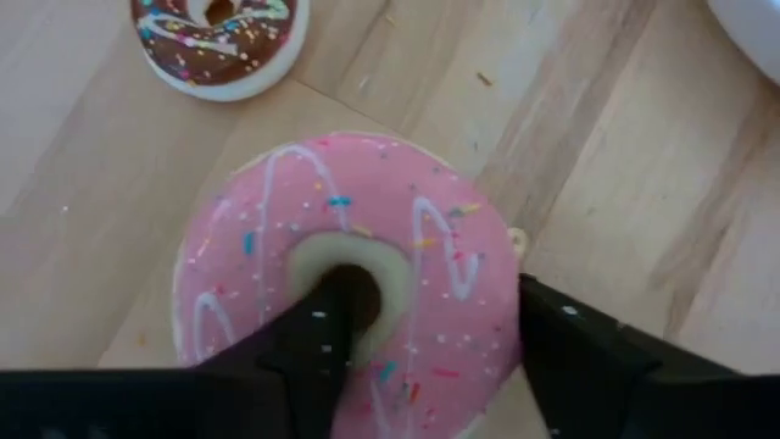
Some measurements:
Side of the chocolate-sprinkled donut at (219, 35) with respect to the end effector: left or right?
A. left B. right
-> A
How far in front of the end effector tip, along its axis, is the chocolate-sprinkled donut at (219, 35)?
-> 14 millimeters
How far apart sideways are the gripper tips and the pink donut at (354, 281), and in what direction?
-> left 19 millimeters
From the hand camera, give the chocolate-sprinkled donut at (219, 35)'s vertical offset from the gripper centerline.
A. down 65 millimeters B. up 65 millimeters
-> B
How big a vertical shift, in the gripper frame, aims the gripper at the pink donut at (354, 281)?
-> up 11 millimeters
